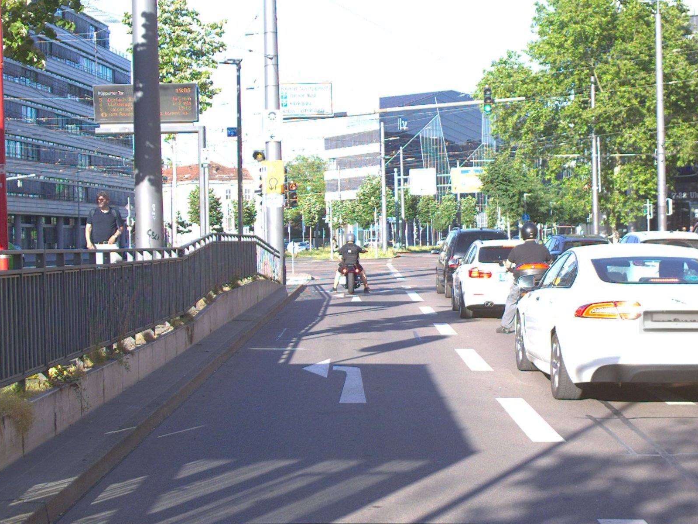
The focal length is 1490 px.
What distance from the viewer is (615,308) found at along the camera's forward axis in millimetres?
12930

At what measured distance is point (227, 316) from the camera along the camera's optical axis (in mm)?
21851

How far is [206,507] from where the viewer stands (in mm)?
8552

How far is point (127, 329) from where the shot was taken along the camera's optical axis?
14.0 meters

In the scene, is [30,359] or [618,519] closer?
[618,519]

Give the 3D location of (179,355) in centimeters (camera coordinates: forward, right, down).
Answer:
(1646, -186, 102)

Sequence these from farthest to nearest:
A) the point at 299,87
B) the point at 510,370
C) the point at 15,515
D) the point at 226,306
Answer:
the point at 299,87, the point at 226,306, the point at 510,370, the point at 15,515

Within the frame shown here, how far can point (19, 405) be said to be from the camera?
29.8ft

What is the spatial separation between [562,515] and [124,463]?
310cm

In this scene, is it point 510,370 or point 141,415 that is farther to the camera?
point 510,370

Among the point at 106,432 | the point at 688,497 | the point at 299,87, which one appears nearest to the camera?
the point at 688,497

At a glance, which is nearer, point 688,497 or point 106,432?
point 688,497

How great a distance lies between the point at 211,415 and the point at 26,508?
16.7 feet

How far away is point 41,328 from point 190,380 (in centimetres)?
445

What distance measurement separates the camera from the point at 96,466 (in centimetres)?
922

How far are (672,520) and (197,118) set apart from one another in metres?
16.7

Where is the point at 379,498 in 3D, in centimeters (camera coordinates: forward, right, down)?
(887, 18, 139)

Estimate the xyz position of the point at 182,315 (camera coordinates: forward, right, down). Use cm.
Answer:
(1800, -200, 64)

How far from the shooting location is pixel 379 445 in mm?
11007

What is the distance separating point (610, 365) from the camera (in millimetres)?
12950

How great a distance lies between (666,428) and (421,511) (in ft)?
14.1

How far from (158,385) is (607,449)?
16.4 ft

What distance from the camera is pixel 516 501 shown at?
8.80 m
